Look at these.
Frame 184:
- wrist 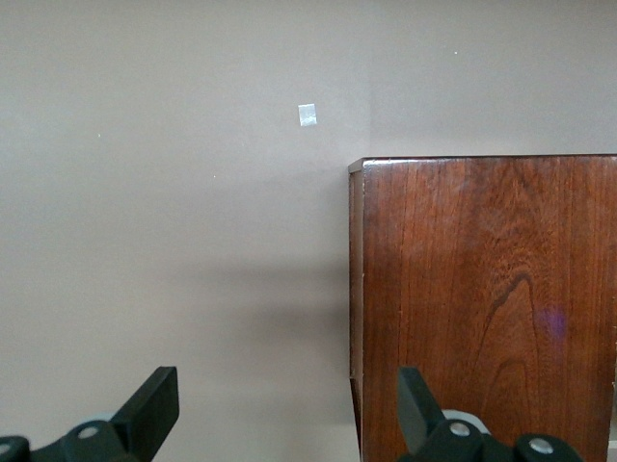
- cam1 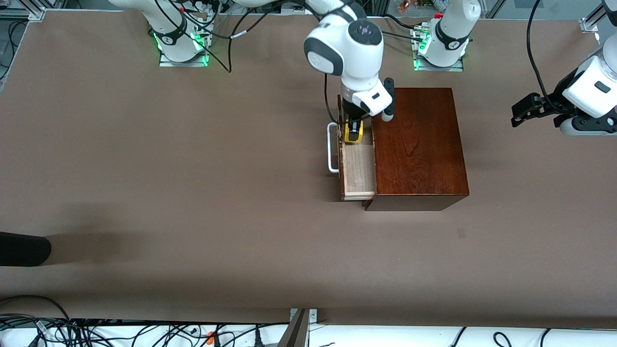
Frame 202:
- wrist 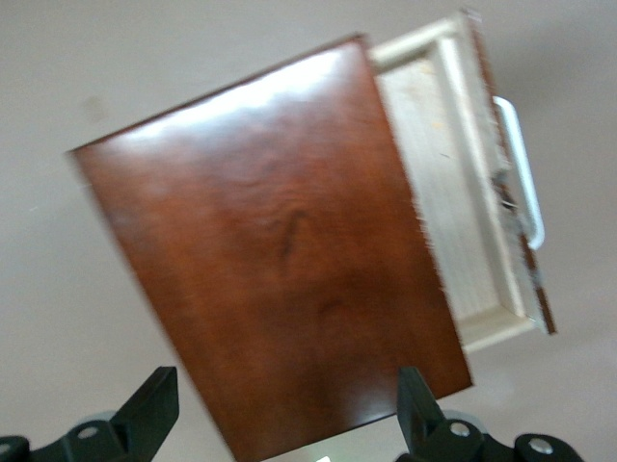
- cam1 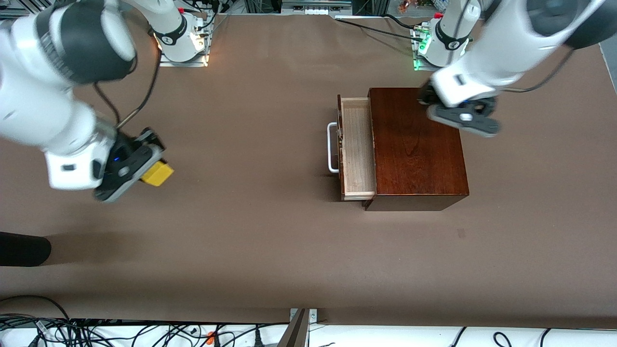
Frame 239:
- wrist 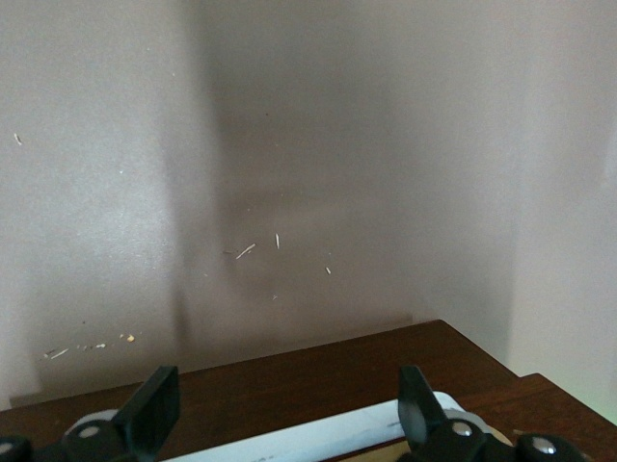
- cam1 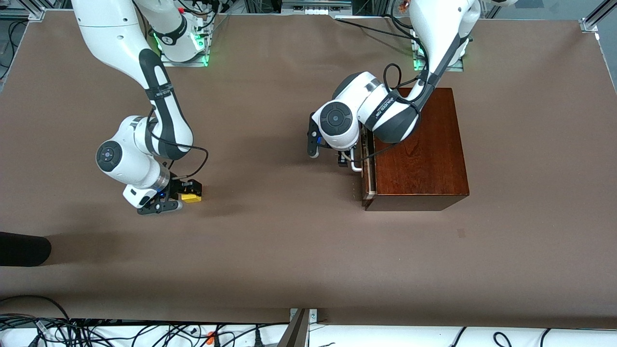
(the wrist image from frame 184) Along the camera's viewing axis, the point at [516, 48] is 52.6 cm out.
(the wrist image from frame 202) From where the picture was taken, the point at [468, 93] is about 33.0 cm away.
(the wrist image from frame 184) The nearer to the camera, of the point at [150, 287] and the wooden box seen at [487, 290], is the wooden box seen at [487, 290].
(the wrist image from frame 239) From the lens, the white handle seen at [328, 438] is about 18.6 cm away.
